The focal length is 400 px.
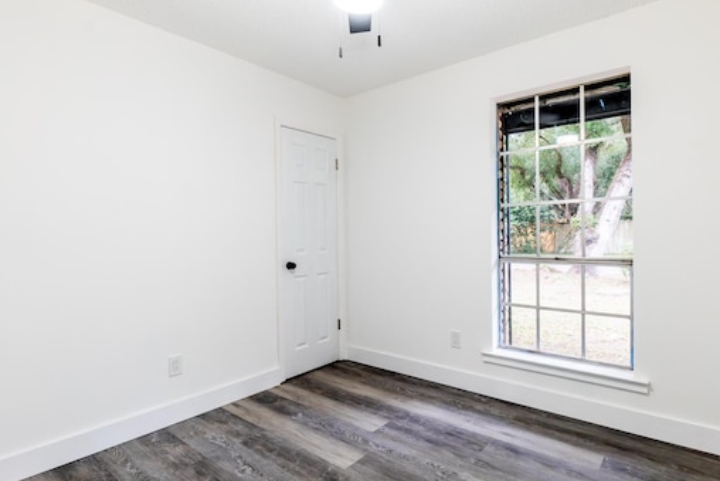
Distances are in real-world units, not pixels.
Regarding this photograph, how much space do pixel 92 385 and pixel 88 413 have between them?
15 centimetres

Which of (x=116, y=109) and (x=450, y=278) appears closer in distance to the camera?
(x=116, y=109)

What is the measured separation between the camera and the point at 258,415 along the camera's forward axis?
279 centimetres

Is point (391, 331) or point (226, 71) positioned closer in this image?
point (226, 71)

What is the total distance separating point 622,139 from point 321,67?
87.3 inches

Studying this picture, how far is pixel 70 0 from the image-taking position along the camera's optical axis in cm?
232

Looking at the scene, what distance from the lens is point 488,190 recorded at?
2.87 m

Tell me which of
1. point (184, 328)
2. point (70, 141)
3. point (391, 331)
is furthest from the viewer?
point (391, 331)

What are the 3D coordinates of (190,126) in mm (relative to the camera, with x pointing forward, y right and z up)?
(2815, -1129, 768)

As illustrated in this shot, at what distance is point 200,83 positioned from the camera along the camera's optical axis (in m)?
2.86

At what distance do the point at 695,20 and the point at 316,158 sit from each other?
2.76 meters

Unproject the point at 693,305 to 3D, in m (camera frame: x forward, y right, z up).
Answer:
(2.06, 1.84, -0.36)

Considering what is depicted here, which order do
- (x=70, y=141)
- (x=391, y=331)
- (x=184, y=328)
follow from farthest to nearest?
(x=391, y=331)
(x=184, y=328)
(x=70, y=141)

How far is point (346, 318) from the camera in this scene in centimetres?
388

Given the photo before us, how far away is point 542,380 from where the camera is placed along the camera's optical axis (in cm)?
263

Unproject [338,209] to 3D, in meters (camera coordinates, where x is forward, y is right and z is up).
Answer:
(3.82, -0.19, 0.30)

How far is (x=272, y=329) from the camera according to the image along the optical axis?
3293mm

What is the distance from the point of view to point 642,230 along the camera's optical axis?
7.31ft

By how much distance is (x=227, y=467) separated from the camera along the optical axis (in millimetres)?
2199

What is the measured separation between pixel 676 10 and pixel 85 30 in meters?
3.30

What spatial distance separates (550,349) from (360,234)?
1.86 m

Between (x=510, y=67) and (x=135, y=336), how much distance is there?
302cm

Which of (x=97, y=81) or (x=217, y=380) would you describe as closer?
(x=97, y=81)
